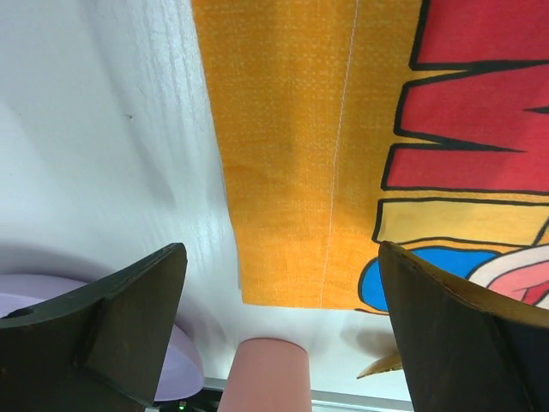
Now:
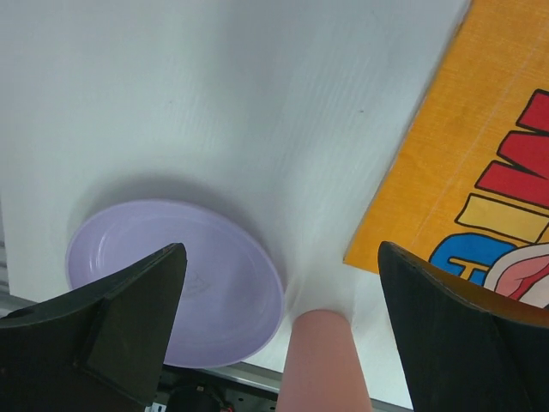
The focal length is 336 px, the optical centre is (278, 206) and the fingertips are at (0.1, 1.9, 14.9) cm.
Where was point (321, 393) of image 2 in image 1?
out of view
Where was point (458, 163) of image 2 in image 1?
[331, 162]
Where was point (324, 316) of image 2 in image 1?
[265, 343]
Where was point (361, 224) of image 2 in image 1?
[236, 263]
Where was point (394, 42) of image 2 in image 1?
out of view
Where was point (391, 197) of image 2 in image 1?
[254, 230]
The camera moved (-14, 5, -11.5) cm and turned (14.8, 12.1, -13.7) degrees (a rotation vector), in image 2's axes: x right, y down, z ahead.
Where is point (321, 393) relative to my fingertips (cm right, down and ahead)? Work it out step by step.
In image 1: out of view, so can't triangulate
Depth: about 24.0 cm
Right of the camera = (x - centre x) * depth / focal length = (321 - 278) * 24.0 / 336 = 3.1 cm
Down from the camera = (y - centre y) * depth / focal length = (393 - 206) * 24.0 / 336 = 13.4 cm
From the fingertips = (right, down, depth) - fingertips = (3.1, 13.4, 24.0) - (0.1, 1.9, 14.9) = (3.0, 11.5, 9.1) cm
Would the fingertips close on that exact spot? no
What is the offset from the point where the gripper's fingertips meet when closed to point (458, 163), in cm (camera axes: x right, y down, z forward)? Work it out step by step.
In image 1: (331, 162)
Lens distortion: small
Without the rotation = (331, 162) rotated by (-14.8, -12.1, 13.7) degrees = (258, 254)
Parallax in x = 258 - 458 = -200 px
Pixels from centre = 258 - 278 = -20 px
Depth = (focal length * move right - pixels from centre * move ahead) / parallax = (336 * (-14) - (-20) * (-11.5)) / (-200) = (-4704 - 230) / (-200) = -4934 / (-200) = 24.7 cm
Right of the camera = (x - centre x) * depth / focal length = (458 - 278) * 24.7 / 336 = 13.2 cm
Down from the camera = (y - centre y) * depth / focal length = (163 - 206) * 24.7 / 336 = -3.2 cm
From the fingertips = (right, down, depth) - fingertips = (13.2, -3.2, 24.7) - (0.1, 1.9, 14.9) = (13.1, -5.1, 9.8) cm
Would the fingertips close on that exact spot? no
